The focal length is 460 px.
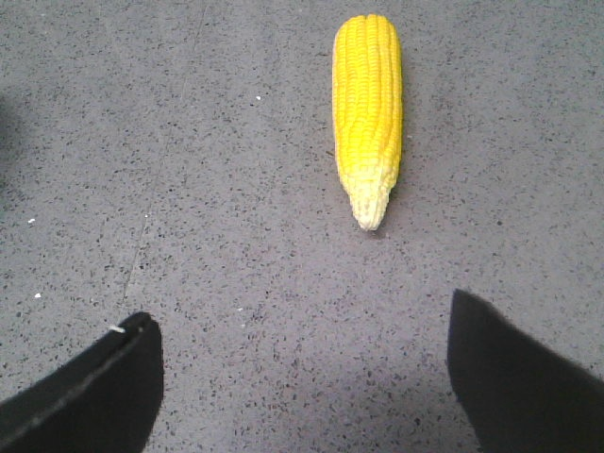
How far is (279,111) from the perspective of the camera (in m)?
0.37

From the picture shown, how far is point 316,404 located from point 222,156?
0.614 ft

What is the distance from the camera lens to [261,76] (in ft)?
1.29

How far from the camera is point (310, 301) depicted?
28.4 centimetres

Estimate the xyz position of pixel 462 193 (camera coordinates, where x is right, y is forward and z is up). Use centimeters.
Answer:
(11.3, 32.3, 1.5)

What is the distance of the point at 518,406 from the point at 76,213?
0.31 m

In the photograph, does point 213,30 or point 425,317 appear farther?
point 213,30

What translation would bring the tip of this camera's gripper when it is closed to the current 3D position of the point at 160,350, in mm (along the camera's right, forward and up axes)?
(-37, 0, -2)

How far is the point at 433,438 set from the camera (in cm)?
24.2

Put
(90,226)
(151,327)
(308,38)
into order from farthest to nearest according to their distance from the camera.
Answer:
(308,38)
(90,226)
(151,327)

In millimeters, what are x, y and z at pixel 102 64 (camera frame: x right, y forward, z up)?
(-170, 406, 131)

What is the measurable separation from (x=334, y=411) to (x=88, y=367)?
189 mm

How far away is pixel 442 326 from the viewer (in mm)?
273

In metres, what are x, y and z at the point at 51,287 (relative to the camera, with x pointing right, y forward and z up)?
(-0.154, 0.292, -0.045)

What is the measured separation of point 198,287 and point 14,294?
0.11m

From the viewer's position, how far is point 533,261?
0.29 m

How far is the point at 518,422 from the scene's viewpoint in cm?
8.5

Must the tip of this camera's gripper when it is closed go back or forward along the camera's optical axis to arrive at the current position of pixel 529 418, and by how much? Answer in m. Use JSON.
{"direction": "back", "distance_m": 0.035}

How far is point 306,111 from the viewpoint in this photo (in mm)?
370

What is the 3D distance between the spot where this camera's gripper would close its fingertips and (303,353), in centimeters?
15.8

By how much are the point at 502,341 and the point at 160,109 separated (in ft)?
1.11

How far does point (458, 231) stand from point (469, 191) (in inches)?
1.38

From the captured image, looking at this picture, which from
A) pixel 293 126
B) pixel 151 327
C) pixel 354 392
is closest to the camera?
pixel 151 327

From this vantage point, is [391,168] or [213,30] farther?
[213,30]

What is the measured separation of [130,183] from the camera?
335mm

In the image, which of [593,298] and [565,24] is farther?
[565,24]

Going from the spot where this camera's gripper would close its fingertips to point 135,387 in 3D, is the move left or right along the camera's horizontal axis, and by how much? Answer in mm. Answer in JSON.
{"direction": "left", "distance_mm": 38}
